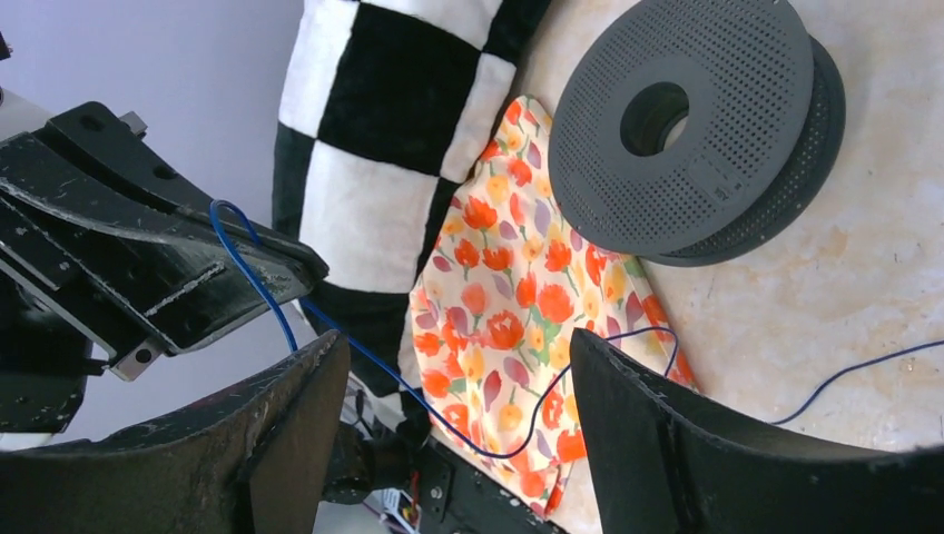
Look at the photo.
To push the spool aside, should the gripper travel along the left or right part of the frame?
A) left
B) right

B

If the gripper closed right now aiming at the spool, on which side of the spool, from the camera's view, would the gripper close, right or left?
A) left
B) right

A

